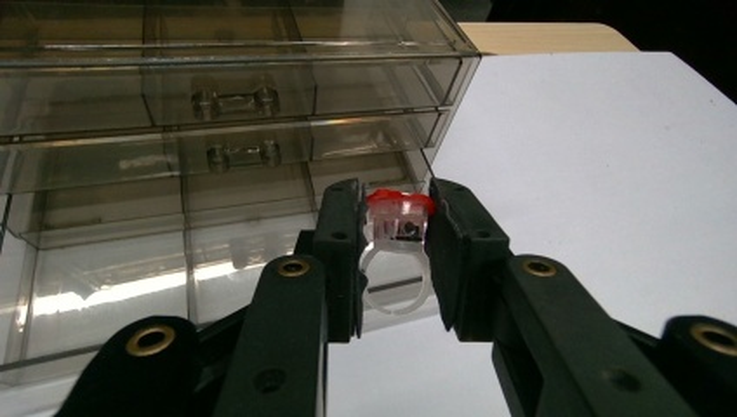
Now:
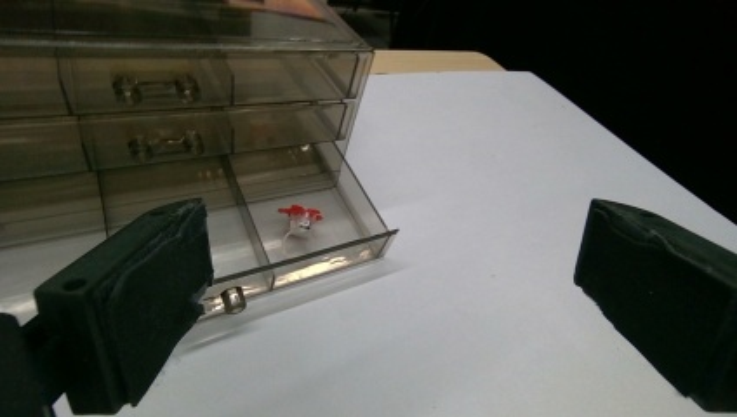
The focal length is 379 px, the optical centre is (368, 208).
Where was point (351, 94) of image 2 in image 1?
[448, 101]
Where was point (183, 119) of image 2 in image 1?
[262, 129]
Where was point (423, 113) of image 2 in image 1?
[527, 107]
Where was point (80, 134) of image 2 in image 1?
[162, 144]
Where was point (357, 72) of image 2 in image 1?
[458, 77]
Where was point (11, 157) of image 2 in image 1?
[102, 165]
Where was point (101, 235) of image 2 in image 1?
[180, 235]
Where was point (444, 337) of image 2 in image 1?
hidden
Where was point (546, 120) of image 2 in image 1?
[684, 120]
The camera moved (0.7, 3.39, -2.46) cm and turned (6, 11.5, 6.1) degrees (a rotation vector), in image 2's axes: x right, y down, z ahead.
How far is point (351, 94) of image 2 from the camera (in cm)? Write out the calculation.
In image 1: (448, 101)
Lens distortion: small
With the camera's turn undone = (448, 101) rotated by (-6, -11.5, -6.1) degrees = (361, 141)
Disparity in y = 141 − 94 = 47 px
Pixels from centre = 141 − 208 = -67 px
Depth = (focal length × move down − pixels from centre × move ahead) / disparity = (379 × 3.39 − (-67) × (-2.46)) / 47 = (1284.81 − 164.82) / 47 = 1119.99 / 47 = 23.8 cm
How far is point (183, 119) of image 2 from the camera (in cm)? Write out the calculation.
In image 1: (262, 129)
Lens distortion: small
With the camera's turn undone = (262, 129) rotated by (-6, -11.5, -6.1) degrees = (170, 182)
Disparity in y = 182 − 119 = 63 px
Pixels from centre = 182 − 208 = -26 px
Depth = (focal length × move down − pixels from centre × move ahead) / disparity = (379 × 3.39 − (-26) × (-2.46)) / 63 = (1284.81 − 63.96) / 63 = 1220.85 / 63 = 19.4 cm
